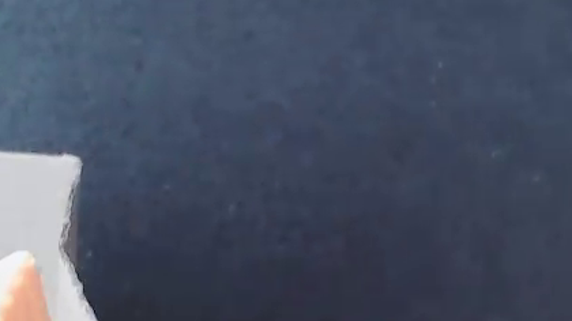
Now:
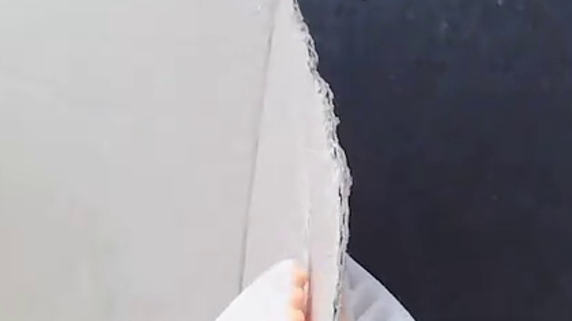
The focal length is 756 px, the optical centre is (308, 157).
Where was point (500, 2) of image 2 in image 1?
[277, 186]
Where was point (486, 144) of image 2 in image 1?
[272, 305]
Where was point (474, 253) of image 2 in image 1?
out of view
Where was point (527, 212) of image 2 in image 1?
out of view
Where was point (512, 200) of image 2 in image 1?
out of view
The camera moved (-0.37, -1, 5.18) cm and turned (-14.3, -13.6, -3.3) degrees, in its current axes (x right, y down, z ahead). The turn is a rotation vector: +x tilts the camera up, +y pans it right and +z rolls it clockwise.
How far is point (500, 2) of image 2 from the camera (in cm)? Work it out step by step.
Match in image 1: (277, 186)
Lens distortion: too large to triangulate
Estimated depth ≈ 23.9 cm
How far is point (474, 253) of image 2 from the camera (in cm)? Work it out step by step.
Match in image 1: out of view, so can't triangulate
Estimated depth ≈ 24.4 cm
